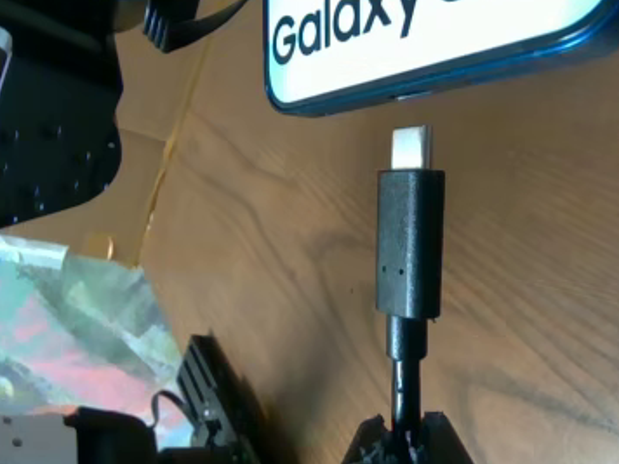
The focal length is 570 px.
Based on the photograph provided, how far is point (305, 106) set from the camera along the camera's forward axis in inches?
3.96

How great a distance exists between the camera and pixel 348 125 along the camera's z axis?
1.587ft

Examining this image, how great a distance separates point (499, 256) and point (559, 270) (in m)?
0.041

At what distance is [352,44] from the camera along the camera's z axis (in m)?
0.088

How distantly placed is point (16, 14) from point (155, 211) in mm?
745

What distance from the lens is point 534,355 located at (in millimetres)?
278

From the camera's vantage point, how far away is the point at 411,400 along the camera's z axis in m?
0.087

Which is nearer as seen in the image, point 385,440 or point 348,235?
point 385,440

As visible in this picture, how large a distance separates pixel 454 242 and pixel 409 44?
28.0 cm

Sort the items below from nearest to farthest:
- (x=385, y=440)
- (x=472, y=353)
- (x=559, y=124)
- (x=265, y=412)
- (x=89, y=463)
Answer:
(x=385, y=440) < (x=559, y=124) < (x=472, y=353) < (x=89, y=463) < (x=265, y=412)

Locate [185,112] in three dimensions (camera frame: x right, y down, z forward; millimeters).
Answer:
(-183, -181, 897)

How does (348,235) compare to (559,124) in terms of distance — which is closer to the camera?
(559,124)

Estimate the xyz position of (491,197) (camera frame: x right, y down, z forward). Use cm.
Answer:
(10.9, -2.1, 32.7)

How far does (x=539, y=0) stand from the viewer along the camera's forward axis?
0.060 metres

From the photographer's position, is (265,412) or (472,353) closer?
(472,353)

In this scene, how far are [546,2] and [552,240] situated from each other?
24.8cm

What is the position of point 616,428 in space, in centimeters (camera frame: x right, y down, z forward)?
(13.8, 8.8, 23.3)

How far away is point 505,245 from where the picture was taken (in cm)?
31.0

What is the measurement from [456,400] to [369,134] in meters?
0.225

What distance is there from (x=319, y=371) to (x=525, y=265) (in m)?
0.210

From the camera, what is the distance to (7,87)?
0.672ft

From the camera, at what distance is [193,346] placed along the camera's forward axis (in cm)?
64.3

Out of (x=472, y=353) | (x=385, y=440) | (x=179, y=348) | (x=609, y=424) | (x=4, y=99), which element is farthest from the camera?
(x=179, y=348)
